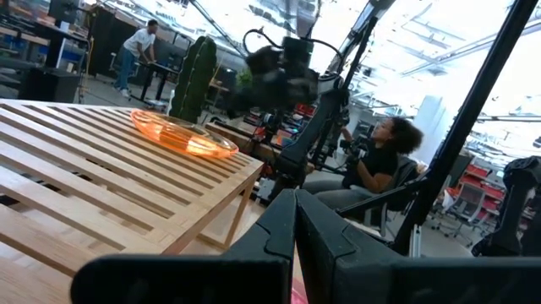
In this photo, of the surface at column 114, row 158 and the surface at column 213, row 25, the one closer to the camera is the surface at column 114, row 158.
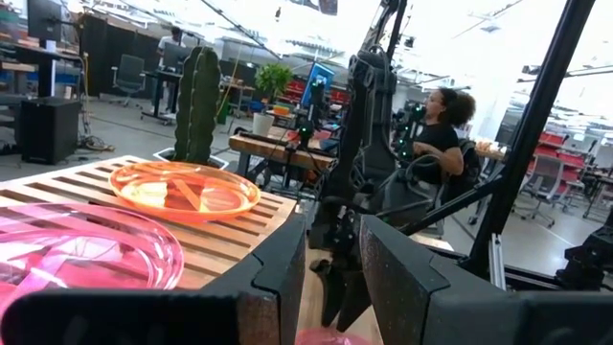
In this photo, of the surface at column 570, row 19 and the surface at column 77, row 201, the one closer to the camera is the surface at column 77, row 201.
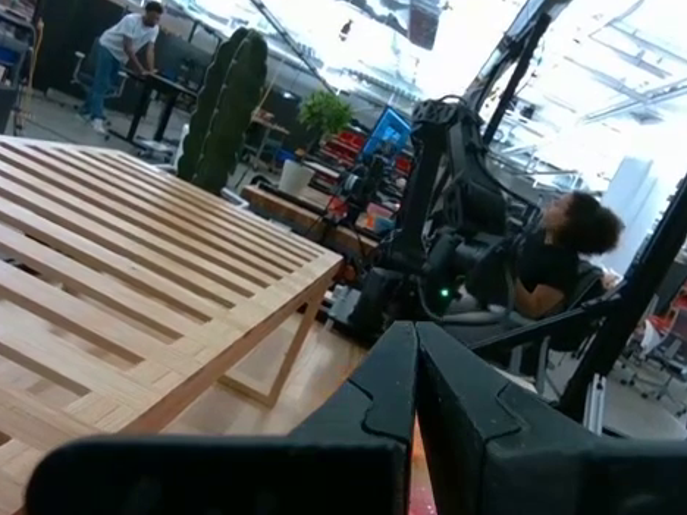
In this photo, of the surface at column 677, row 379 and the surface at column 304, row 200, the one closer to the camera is the surface at column 304, row 200.
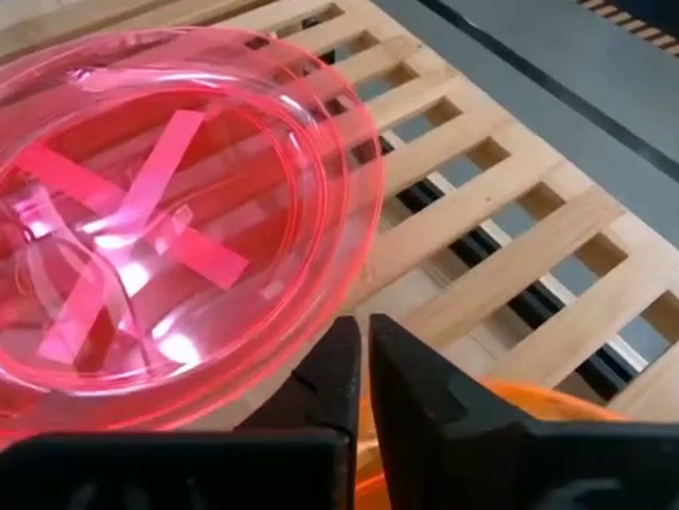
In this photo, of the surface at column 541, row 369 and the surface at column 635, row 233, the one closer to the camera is the surface at column 541, row 369.
